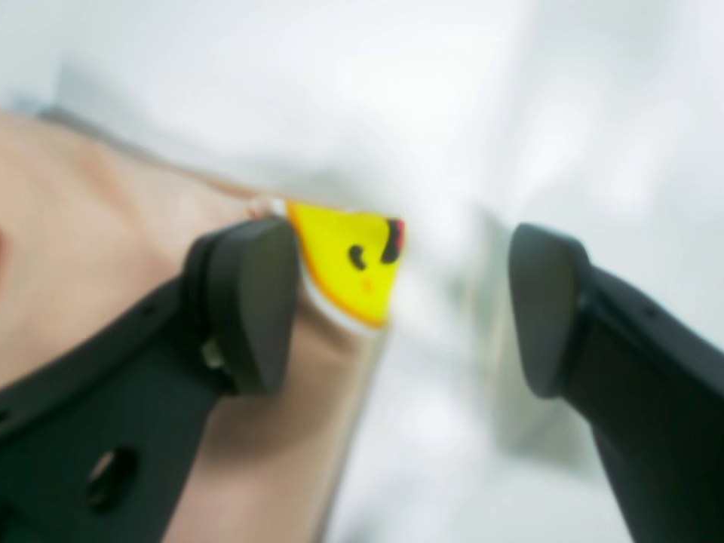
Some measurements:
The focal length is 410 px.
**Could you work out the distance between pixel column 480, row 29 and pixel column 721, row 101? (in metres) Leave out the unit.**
0.082

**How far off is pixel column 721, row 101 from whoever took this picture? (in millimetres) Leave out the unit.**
118

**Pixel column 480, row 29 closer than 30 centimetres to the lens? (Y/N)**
Y.

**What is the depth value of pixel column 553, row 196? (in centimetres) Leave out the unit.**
13.2

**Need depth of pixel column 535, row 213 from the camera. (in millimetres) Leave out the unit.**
133

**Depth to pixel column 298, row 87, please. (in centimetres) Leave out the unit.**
17.4

